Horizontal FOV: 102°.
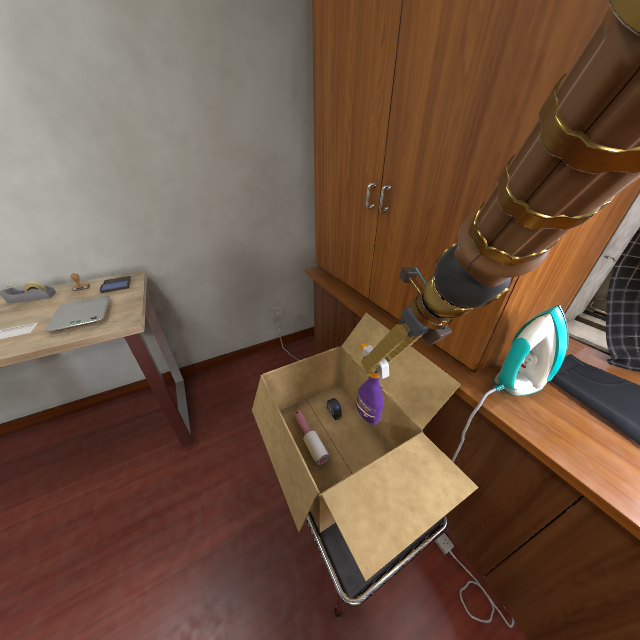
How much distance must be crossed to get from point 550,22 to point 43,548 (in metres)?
2.154

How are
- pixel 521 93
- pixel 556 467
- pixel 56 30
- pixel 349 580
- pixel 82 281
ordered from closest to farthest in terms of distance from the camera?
pixel 521 93
pixel 556 467
pixel 349 580
pixel 56 30
pixel 82 281

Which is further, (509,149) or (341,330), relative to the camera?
(341,330)

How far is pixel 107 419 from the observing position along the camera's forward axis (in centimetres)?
153.0

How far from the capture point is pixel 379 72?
75.0cm

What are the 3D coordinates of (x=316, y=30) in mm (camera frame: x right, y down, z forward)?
(-13, -1061, 939)

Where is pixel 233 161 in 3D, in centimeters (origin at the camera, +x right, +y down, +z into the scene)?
(-45.6, -83.5, 135.0)

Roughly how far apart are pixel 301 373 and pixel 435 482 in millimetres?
561

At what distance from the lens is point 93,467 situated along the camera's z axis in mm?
1297

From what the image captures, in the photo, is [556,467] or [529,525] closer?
[556,467]

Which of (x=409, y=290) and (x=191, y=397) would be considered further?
(x=191, y=397)

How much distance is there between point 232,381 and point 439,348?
1.406 metres

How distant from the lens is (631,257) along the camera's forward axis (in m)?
0.738

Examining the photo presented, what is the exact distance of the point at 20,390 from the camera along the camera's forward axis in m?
1.388

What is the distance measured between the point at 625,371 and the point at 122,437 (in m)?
2.185

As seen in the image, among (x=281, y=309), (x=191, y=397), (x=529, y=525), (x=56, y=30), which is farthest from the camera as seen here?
(x=281, y=309)

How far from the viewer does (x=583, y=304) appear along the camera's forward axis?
95.0 centimetres

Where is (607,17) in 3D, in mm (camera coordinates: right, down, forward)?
(132, -139, 117)

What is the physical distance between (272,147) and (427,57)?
991 mm

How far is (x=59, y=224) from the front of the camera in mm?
1151

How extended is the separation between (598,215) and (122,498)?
2.010 meters

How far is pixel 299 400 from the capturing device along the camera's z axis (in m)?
1.091

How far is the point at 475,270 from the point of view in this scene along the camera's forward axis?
291mm
